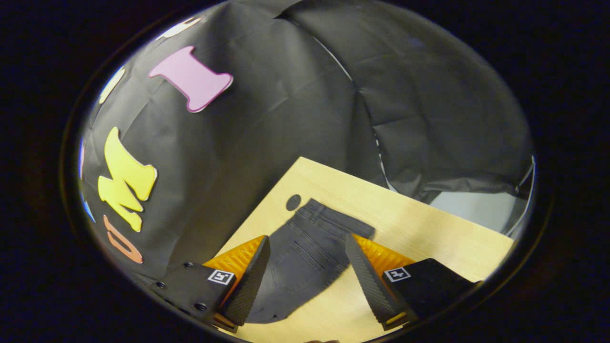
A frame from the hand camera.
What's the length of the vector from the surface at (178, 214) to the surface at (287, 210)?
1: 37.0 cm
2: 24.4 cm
1
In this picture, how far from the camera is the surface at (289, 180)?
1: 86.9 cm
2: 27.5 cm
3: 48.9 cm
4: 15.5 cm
3
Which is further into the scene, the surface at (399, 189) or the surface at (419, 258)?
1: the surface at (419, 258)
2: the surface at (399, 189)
2
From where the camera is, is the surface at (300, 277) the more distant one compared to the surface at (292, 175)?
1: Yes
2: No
2
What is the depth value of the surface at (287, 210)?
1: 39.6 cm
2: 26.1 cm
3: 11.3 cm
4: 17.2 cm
1
